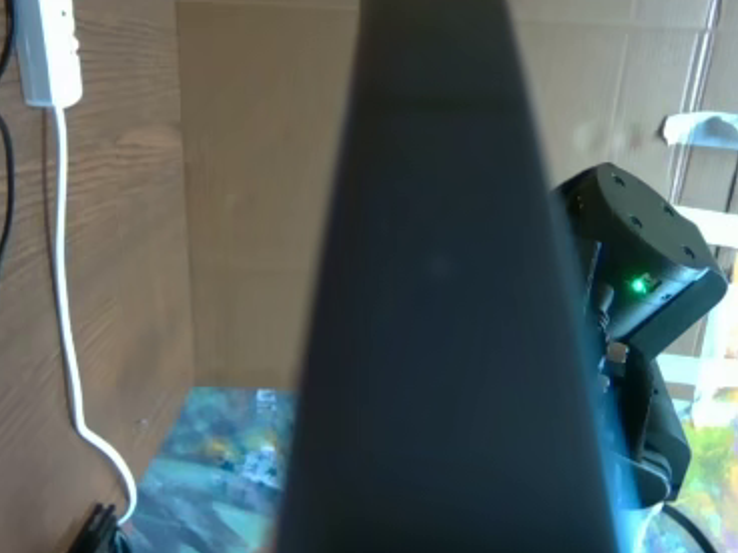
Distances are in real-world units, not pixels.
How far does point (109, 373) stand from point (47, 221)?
0.211 m

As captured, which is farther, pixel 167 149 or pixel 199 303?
pixel 199 303

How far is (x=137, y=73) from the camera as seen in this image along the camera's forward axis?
765 mm

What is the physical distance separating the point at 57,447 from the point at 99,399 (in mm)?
99

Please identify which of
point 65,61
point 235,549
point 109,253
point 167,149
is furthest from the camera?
point 235,549

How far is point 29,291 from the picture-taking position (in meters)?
0.533

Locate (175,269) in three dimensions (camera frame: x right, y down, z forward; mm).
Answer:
(-278, -9, 940)

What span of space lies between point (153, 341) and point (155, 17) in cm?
41.0

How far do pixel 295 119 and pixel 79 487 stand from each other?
569 mm

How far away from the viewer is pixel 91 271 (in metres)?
0.651

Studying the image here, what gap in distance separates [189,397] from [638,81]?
2.858 feet

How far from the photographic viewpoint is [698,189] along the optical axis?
1001 millimetres

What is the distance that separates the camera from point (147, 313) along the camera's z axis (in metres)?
0.828

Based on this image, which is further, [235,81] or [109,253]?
[235,81]

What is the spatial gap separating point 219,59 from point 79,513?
0.620 meters

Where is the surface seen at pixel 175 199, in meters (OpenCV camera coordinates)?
(-0.274, -0.108, 0.929)

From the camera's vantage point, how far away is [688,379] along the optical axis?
1.106 meters

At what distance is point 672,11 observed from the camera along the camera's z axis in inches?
36.42

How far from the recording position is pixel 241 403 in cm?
111.5

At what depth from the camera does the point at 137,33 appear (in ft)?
2.500

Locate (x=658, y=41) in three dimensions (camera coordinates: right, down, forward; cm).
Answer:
(41.5, -33.7, 93.6)

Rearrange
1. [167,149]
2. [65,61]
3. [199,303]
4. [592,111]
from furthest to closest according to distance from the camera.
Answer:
[199,303]
[592,111]
[167,149]
[65,61]

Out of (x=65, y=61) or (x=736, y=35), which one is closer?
(x=65, y=61)
